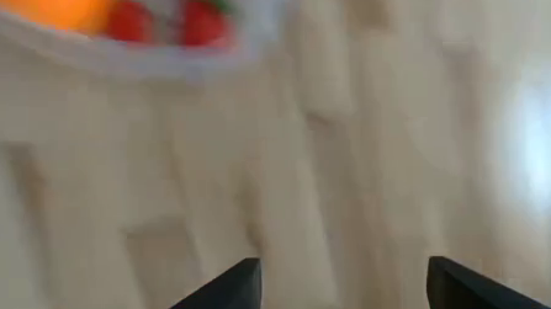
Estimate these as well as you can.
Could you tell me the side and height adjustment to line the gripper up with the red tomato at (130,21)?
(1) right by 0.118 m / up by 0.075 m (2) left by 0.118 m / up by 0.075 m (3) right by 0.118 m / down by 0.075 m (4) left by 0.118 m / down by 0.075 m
2
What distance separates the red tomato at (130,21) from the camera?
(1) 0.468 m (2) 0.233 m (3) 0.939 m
2
